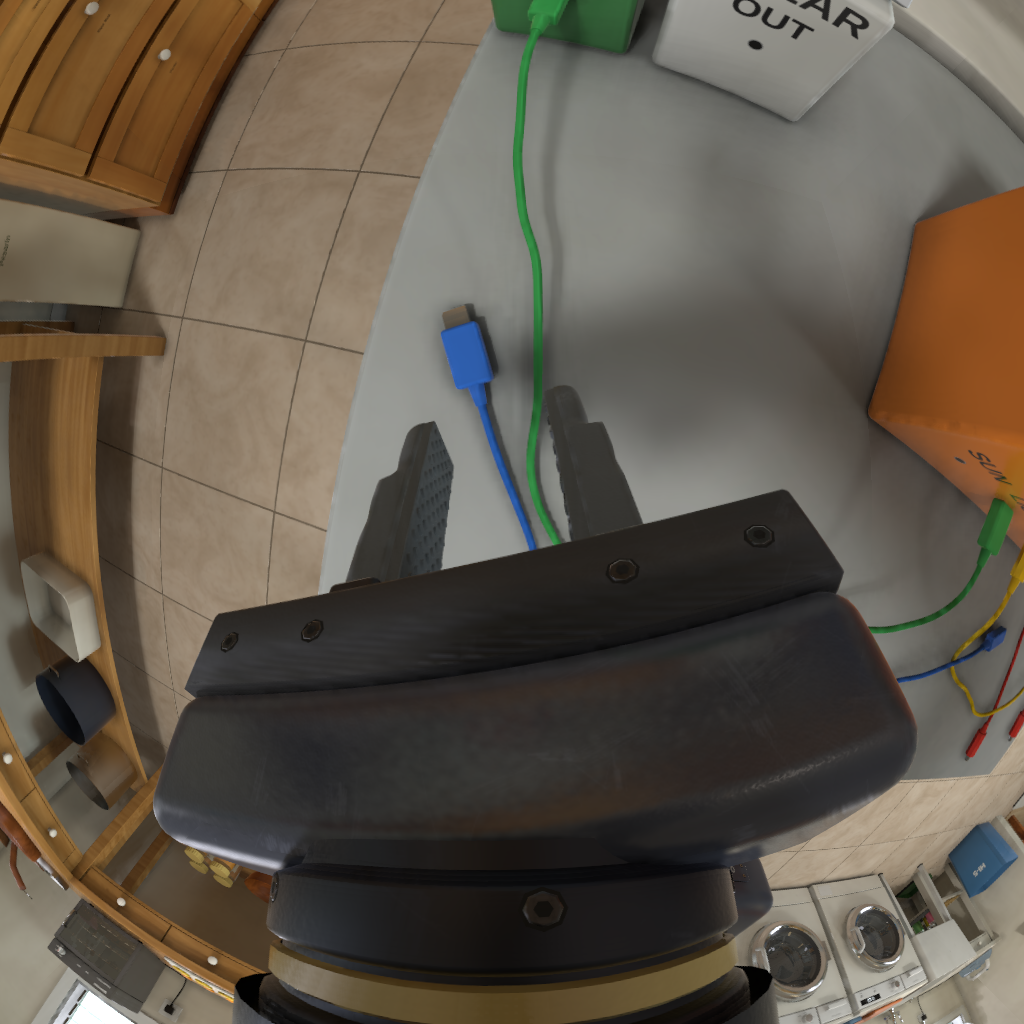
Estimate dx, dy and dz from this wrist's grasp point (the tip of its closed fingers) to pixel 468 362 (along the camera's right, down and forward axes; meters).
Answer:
(-0.015, -0.042, 0.051)

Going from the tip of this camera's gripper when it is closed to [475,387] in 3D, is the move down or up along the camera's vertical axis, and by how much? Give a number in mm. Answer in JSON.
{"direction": "up", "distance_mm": 30}

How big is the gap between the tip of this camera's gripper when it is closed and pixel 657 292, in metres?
0.118

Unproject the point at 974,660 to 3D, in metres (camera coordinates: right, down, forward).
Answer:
(0.396, 0.127, 0.233)

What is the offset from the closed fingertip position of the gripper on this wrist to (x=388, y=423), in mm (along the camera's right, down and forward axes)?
(-58, -17, 72)

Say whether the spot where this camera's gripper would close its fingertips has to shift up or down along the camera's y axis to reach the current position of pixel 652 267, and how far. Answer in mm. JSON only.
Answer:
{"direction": "up", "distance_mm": 91}

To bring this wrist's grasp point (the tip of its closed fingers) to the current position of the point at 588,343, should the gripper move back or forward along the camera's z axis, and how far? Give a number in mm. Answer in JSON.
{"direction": "forward", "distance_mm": 54}

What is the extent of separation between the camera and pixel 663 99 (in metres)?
0.166

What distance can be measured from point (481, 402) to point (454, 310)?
0.047 metres

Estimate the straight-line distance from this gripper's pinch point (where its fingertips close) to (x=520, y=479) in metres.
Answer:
0.076

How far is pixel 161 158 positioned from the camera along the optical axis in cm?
70.0

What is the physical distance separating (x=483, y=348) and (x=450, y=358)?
0.016 meters

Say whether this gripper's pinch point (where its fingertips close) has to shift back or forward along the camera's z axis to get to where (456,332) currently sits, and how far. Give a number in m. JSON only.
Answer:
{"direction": "forward", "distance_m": 0.048}

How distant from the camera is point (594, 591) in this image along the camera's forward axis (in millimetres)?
61

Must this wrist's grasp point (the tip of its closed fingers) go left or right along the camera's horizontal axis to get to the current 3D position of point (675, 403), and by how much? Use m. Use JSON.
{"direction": "right", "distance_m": 0.086}

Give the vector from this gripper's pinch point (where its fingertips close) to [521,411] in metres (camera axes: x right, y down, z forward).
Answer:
(0.010, -0.021, 0.065)

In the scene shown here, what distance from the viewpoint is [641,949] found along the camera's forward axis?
0.083 ft

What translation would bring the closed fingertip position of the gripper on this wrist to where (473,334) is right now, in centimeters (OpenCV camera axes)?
(-1.3, -5.4, 4.8)

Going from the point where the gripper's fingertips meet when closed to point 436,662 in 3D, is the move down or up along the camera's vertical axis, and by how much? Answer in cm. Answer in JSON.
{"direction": "down", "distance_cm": 4.8}

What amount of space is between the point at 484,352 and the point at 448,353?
1.7 centimetres
